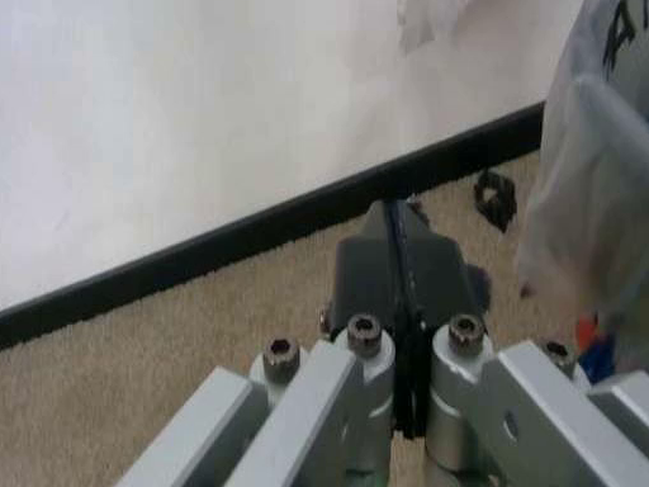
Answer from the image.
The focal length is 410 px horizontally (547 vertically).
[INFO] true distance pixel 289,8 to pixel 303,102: 8 centimeters.
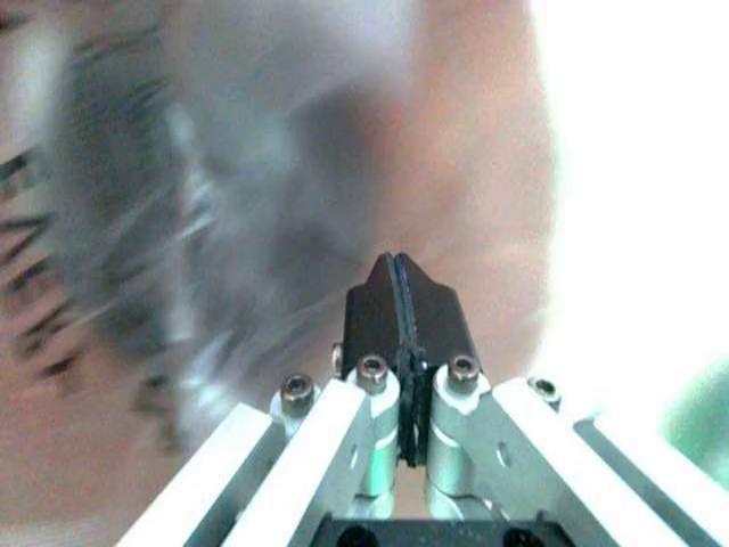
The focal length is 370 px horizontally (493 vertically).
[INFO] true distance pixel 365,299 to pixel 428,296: 2 centimeters.
